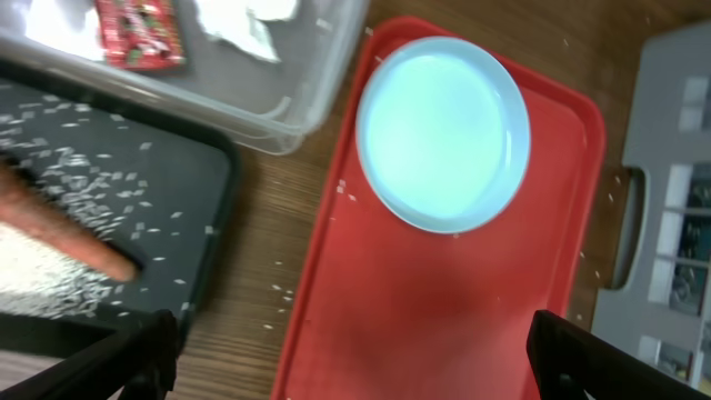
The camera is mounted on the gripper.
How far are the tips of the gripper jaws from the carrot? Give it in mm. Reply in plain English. Distance is 273 mm.
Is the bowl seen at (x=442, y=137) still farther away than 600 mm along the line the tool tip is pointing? no
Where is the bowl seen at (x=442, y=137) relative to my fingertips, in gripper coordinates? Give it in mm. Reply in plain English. The gripper should go 86 mm to the right, 29 mm down and 281 mm forward.
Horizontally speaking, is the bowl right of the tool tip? yes
